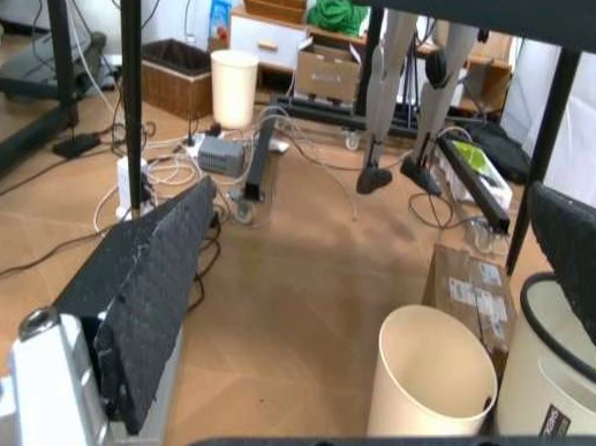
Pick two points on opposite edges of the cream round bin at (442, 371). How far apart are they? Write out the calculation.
True size ~ 23.0 cm
Edges: (376, 371), (493, 371)
Size in pixels = 493 - 376 = 117 px
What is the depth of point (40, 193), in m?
1.293
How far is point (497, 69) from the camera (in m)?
2.488
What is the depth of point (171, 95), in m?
1.959
